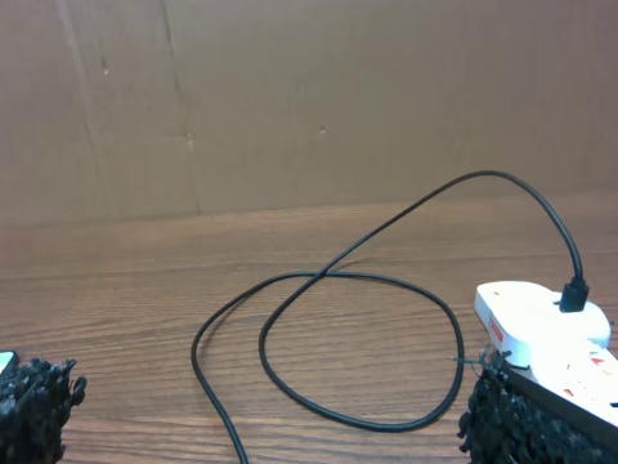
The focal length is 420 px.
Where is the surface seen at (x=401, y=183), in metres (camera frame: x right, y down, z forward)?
(0.133, -0.071, 0.625)

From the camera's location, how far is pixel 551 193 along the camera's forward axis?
62.2 centimetres

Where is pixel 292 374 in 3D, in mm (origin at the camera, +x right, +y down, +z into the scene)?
(-14, 116, 340)

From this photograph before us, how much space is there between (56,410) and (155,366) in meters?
0.292

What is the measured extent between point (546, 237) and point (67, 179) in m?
0.671

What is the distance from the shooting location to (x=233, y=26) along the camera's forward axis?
0.533m

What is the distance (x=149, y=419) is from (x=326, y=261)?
0.259 metres

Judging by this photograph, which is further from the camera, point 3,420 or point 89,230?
point 89,230

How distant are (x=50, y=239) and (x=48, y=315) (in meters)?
0.217

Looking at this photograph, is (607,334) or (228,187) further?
(228,187)

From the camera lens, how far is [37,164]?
0.613 meters

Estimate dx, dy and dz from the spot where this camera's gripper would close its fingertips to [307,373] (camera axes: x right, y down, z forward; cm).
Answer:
(0.6, 8.0, 24.6)

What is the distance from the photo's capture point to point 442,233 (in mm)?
537

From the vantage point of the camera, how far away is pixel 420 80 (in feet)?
1.844

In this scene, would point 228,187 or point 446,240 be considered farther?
point 228,187

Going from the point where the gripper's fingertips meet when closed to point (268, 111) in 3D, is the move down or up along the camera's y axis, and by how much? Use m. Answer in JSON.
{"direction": "up", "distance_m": 0.202}

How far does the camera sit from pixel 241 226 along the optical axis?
594 millimetres

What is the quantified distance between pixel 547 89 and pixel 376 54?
229 millimetres

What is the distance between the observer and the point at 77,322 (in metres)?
0.414

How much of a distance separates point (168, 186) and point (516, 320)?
1.650ft

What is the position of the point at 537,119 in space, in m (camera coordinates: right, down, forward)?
(0.306, -0.152, 0.585)

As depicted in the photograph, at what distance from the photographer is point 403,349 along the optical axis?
359 mm

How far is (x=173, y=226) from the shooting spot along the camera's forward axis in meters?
0.610

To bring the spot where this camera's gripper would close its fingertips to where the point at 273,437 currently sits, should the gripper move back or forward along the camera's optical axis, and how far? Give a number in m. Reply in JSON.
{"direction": "forward", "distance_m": 0.194}

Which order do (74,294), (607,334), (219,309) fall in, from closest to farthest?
(607,334), (219,309), (74,294)

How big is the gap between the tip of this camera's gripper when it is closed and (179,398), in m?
0.264

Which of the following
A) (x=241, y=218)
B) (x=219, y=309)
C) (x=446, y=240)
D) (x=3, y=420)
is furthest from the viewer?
(x=241, y=218)
